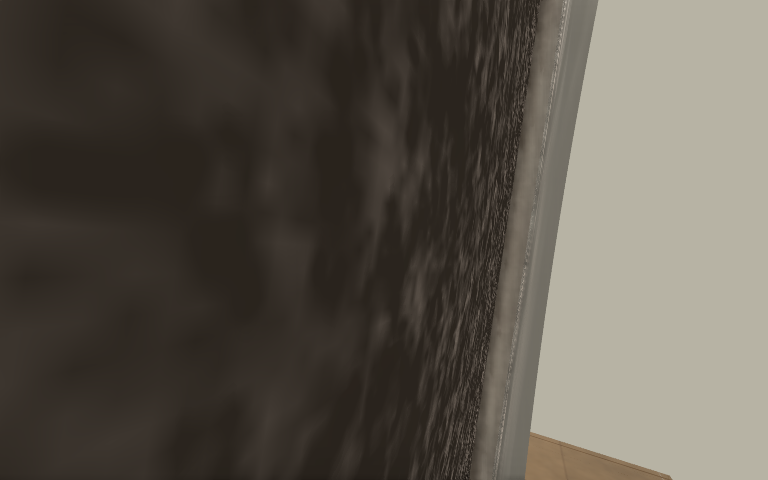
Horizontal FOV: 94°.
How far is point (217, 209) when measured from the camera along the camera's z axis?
0.097 metres

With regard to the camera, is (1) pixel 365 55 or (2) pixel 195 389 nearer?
(2) pixel 195 389

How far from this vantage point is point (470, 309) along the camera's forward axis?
2.170 ft

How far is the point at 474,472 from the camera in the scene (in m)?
1.369

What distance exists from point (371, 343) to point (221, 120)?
6.28 inches

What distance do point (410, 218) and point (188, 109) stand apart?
0.182m

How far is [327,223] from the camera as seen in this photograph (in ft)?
0.495

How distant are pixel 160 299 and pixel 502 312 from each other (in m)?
1.403

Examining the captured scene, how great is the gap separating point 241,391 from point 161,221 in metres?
0.063

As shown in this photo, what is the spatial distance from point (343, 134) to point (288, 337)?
86 mm

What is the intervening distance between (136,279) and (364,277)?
0.124 meters

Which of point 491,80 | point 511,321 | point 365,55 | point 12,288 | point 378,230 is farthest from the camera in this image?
point 511,321

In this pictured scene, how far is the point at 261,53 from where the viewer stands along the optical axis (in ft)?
0.341

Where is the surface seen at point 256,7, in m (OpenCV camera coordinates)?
(-0.036, -0.065, 0.100)

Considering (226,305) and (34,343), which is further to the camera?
(226,305)

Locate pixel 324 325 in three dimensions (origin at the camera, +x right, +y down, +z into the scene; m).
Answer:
(-0.027, 0.039, 0.161)

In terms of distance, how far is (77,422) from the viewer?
72 millimetres

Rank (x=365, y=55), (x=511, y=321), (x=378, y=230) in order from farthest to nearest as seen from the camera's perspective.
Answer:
1. (x=511, y=321)
2. (x=378, y=230)
3. (x=365, y=55)

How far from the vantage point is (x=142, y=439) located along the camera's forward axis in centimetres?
8.6

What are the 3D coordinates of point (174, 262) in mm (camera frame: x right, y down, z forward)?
(-51, 6, 87)

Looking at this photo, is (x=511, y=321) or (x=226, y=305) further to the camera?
(x=511, y=321)

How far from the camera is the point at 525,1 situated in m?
0.820

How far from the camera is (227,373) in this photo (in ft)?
0.357
